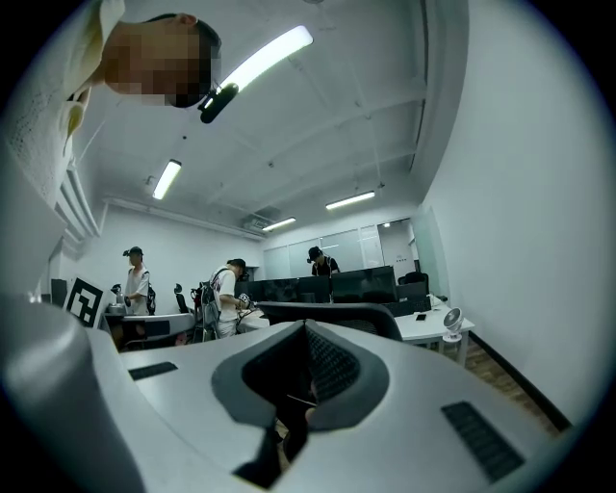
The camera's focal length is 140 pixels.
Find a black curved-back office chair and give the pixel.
x=367, y=310
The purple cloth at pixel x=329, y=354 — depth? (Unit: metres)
I can't answer that: there isn't a purple cloth in the photo.
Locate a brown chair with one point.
The camera can't see the brown chair from here.
